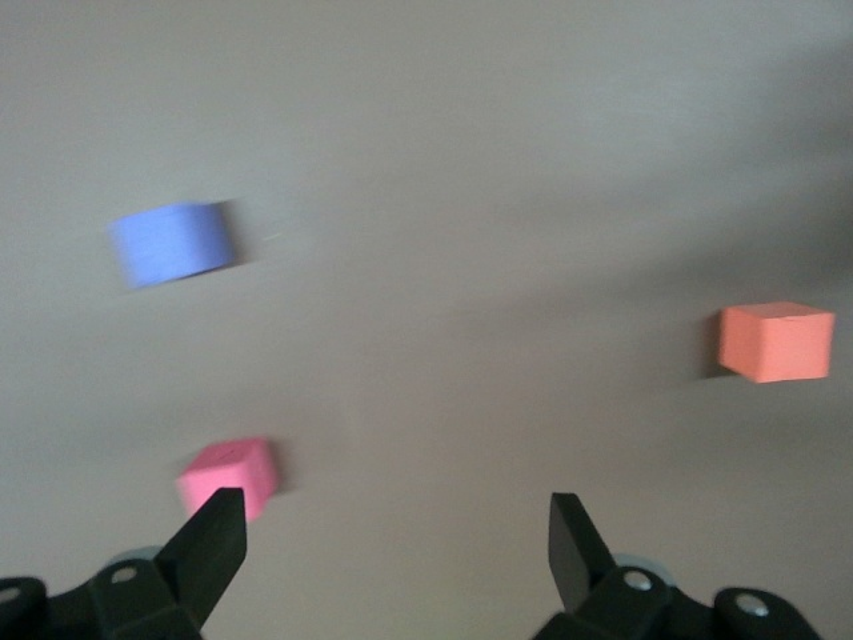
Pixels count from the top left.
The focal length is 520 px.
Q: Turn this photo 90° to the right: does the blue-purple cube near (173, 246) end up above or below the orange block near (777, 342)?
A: above
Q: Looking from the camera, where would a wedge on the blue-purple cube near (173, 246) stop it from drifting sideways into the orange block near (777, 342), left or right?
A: right
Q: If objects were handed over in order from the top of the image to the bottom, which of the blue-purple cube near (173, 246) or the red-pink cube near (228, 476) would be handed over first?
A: the blue-purple cube
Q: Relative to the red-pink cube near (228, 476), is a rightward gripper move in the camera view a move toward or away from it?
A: away from
